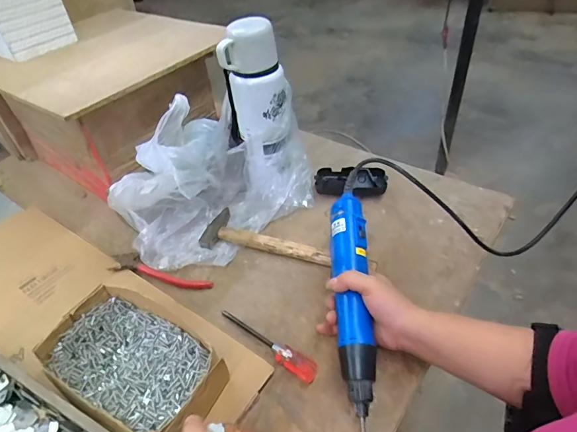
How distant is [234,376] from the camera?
1.372 ft

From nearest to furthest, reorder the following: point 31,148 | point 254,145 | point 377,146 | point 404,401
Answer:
1. point 404,401
2. point 254,145
3. point 31,148
4. point 377,146

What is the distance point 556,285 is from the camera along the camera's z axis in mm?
1296

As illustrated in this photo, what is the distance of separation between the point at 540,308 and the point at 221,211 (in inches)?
43.70

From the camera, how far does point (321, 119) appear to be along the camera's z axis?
1.879 meters

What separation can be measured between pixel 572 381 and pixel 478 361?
7.0cm

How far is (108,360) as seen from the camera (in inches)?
16.83

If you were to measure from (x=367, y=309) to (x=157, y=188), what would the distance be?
0.988 feet

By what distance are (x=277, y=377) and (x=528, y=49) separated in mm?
2715

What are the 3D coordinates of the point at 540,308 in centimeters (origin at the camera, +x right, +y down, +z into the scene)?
(77.8, 28.5, 122.1)

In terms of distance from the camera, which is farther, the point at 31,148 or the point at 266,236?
the point at 31,148

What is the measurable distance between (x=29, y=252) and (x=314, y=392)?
450 millimetres

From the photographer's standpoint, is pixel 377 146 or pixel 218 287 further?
pixel 377 146

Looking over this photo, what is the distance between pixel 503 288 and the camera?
1.265m

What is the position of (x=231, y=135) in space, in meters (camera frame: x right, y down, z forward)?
(-0.086, -0.122, 0.599)

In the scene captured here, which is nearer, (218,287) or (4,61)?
(218,287)

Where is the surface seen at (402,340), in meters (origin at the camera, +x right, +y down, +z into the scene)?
(0.115, 0.126, 0.403)

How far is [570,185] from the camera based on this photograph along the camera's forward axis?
5.212 ft

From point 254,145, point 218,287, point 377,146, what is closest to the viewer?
point 218,287

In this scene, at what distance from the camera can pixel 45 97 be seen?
502 millimetres

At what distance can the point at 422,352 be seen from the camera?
39.5 cm

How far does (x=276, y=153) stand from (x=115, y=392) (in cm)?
35.6

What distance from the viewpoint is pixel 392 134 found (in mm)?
1820
